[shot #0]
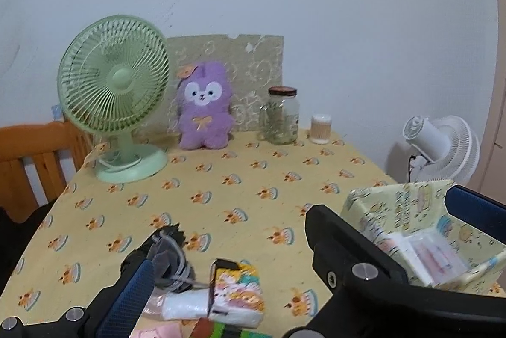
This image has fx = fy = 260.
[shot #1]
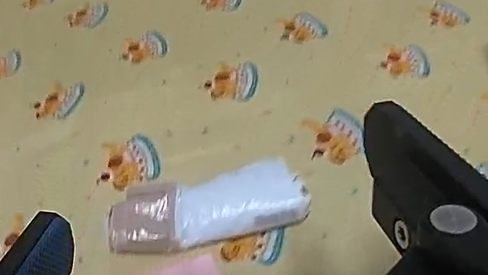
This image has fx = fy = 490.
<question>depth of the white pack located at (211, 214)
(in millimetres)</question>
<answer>I'd say 212 millimetres.</answer>
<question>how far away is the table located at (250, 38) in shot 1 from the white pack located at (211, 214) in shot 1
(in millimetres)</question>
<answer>Straight line: 169 millimetres.</answer>
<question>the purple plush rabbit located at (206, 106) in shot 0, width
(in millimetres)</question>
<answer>The purple plush rabbit located at (206, 106) in shot 0: about 127 millimetres.</answer>
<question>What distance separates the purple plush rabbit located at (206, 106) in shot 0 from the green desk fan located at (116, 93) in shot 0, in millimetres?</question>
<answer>It's about 252 millimetres.</answer>
